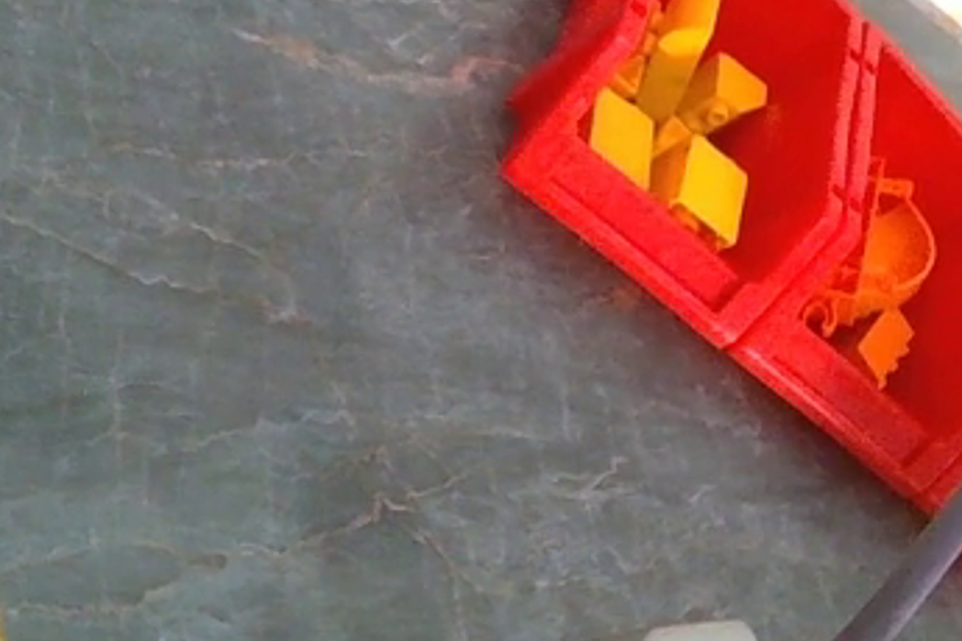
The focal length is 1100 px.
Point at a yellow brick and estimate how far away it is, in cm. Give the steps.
Location: (698, 179)
Edges: (664, 154), (740, 215)
Size in pixels = √((740 - 664)² + (215 - 154)²) = 97 px
Physical size ≈ 3.9 cm
Depth = focal length × physical size / size in pixels = 1100 × 3.9 / 97 = 44.2 cm
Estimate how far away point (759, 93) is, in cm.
51.4
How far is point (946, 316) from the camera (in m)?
0.521
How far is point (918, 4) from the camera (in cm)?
77.6
